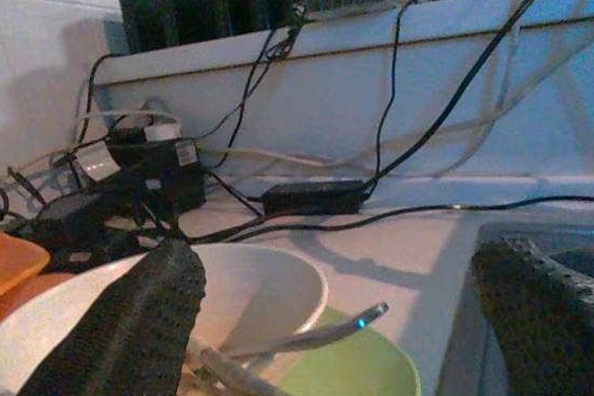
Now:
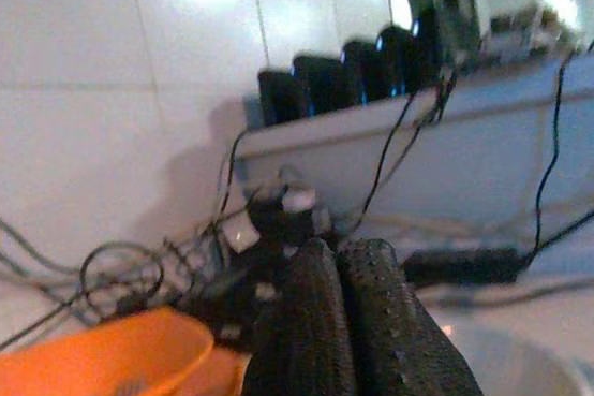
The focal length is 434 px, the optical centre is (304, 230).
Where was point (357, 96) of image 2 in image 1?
[224, 25]
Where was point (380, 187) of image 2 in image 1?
[244, 121]
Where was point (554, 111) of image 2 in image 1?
[393, 55]
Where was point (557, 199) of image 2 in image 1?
[394, 136]
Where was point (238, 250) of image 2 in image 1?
[96, 178]
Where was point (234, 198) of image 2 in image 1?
[94, 126]
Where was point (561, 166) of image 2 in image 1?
[397, 107]
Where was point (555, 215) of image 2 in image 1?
[393, 151]
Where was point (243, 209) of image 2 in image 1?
[102, 139]
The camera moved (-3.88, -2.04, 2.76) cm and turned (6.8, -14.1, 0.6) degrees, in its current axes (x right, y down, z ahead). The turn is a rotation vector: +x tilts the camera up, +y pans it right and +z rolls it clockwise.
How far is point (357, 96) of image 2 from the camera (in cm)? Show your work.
Same point in image 1: (224, 25)
Lens distortion: small
Without the rotation = (224, 25) rotated by (-6.8, 14.1, -0.6) degrees = (331, 88)
Shift in x = 331 - 357 = -26 px
Pixels from centre = 331 - 304 = 27 px
Depth = (focal length * move right - pixels from centre * move ahead) / shift = (434 * (-3.88) - 27 * 2.76) / (-26) = (-1683.92 - 74.52) / (-26) = -1758.44 / (-26) = 67.6 cm
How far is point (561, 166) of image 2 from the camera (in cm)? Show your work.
Same point in image 1: (397, 107)
Lens distortion: small
Without the rotation = (397, 107) rotated by (-6.8, 14.1, -0.6) degrees = (512, 152)
Shift in x = 512 - 561 = -49 px
Pixels from centre = 512 - 304 = 208 px
Depth = (focal length * move right - pixels from centre * move ahead) / shift = (434 * (-3.88) - 208 * 2.76) / (-49) = (-1683.92 - 574.08) / (-49) = -2258 / (-49) = 46.1 cm
